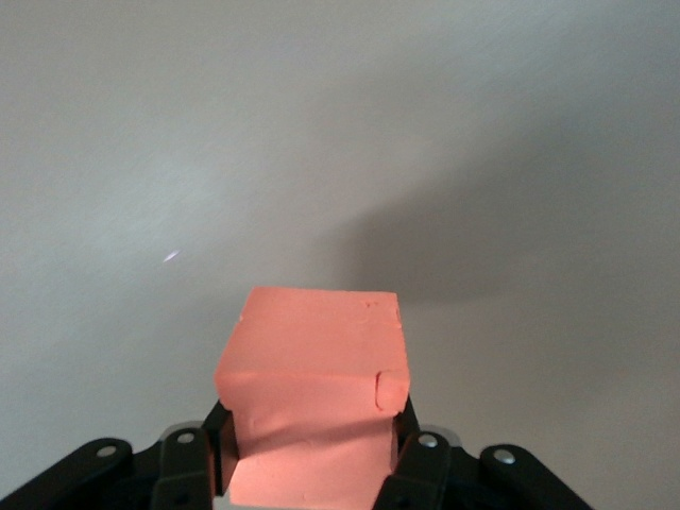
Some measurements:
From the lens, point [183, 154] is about 24.9 centimetres away.
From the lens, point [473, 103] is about 24.4 centimetres away.
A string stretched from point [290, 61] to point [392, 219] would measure 11.1 centimetres.
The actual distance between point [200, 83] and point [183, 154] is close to 4.3 centimetres.
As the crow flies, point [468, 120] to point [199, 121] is 16.1 centimetres.
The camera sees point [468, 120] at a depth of 24.6 centimetres.
